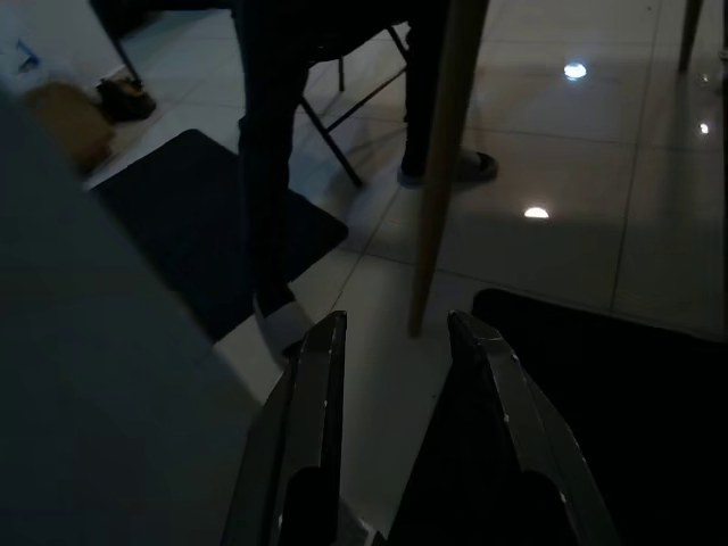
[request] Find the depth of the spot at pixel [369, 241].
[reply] It's about 1.182 metres away.
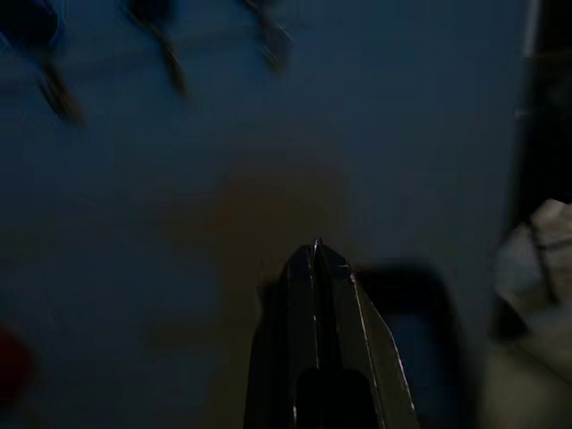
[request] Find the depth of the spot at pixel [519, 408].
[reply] It's about 0.833 metres away.
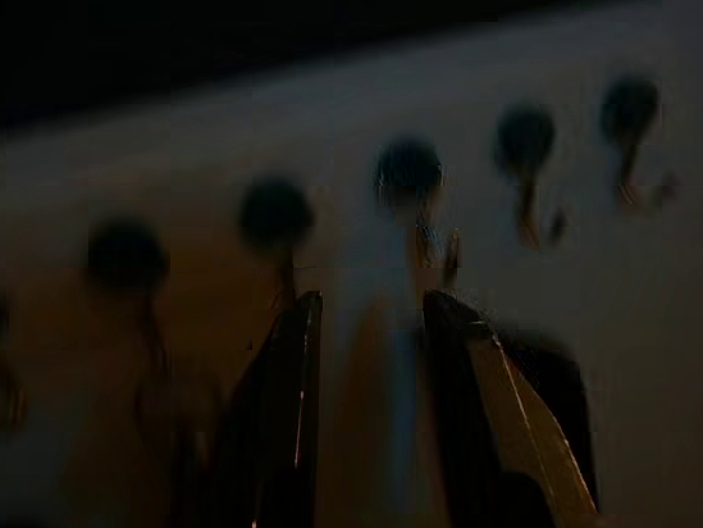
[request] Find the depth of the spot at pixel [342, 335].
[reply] It's about 0.124 metres away.
